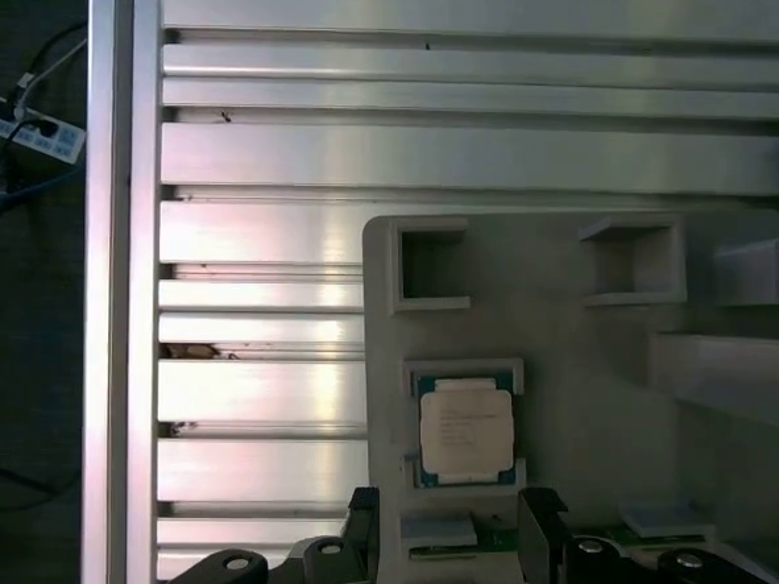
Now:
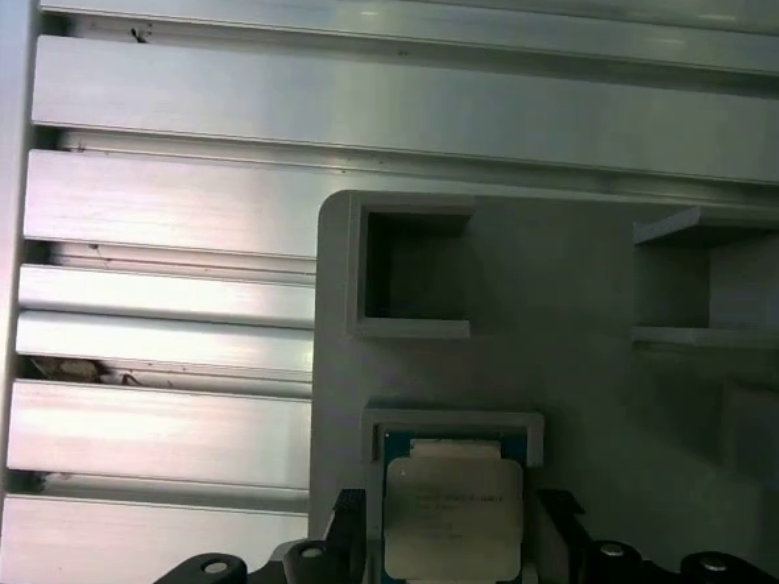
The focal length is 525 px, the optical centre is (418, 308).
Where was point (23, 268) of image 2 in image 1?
[160, 283]
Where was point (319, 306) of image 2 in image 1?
[367, 295]
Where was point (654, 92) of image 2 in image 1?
[586, 134]
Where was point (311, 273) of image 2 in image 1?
[358, 274]
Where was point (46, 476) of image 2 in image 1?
[181, 425]
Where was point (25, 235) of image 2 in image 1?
[161, 260]
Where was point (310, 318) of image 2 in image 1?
[359, 304]
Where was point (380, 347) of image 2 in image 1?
[408, 321]
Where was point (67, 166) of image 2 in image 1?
[183, 211]
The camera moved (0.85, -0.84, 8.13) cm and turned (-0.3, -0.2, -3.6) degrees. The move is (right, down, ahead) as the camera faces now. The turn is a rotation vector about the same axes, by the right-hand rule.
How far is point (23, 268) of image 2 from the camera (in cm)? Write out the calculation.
In image 1: (160, 283)
Lens distortion: small
With the camera's turn undone = (160, 283) rotated by (0.3, 0.2, 3.6) degrees = (164, 264)
Parallax in x = 164 - 23 = 141 px
Pixels from centre = 164 - 418 = -254 px
Depth = (focal length · move right - pixels from centre · move ahead) / parallax = (525 · 0.85 - (-254) · 8.13) / 141 = (446.25 - (-2065.02)) / 141 = 2511.27 / 141 = 17.8 cm
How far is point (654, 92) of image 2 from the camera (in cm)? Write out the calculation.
In image 1: (586, 134)
Lens distortion: small
With the camera's turn undone = (586, 134) rotated by (0.3, 0.2, 3.6) degrees = (599, 142)
Parallax in x = 599 - 654 = -55 px
Pixels from centre = 599 - 418 = 181 px
Depth = (focal length · move right - pixels from centre · move ahead) / parallax = (525 · 0.85 - 181 · 8.13) / (-55) = (446.25 - 1471.53) / (-55) = -1025.28 / (-55) = 18.6 cm
